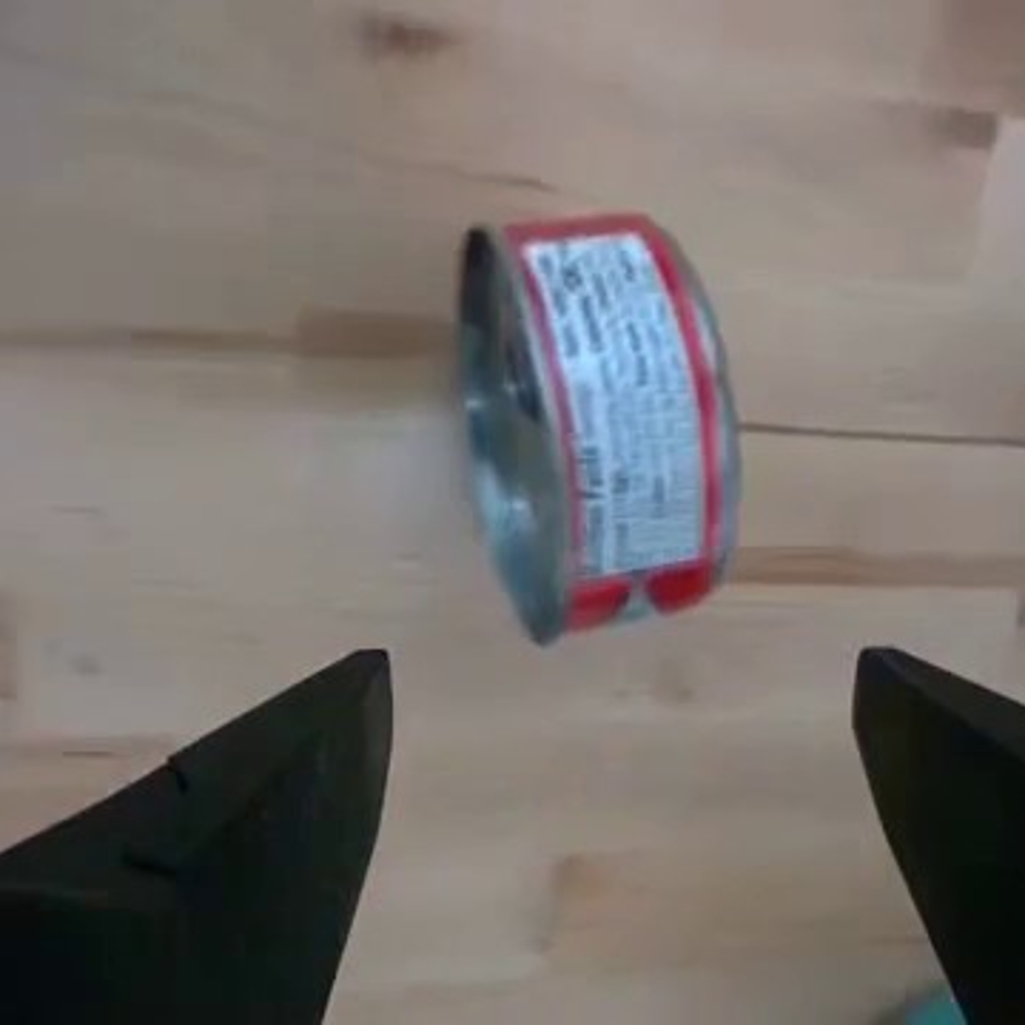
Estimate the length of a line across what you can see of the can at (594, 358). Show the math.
Actual span: about 7.3 cm
Opposite edges: (581, 216), (619, 619)
Span in pixels = sqrt((619 - 581)^2 + (619 - 216)^2) = 405 px
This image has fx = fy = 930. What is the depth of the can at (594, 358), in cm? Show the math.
Depth = focal length * actual span / span in pixels = 930 * 7.3 / 405 = 16.8 cm
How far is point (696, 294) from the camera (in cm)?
16.3
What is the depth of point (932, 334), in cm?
25.2
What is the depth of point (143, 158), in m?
0.196
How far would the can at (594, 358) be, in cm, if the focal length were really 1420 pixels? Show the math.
Depth = focal length * actual span / span in pixels = 1420 * 7.3 / 405 = 25.6 cm
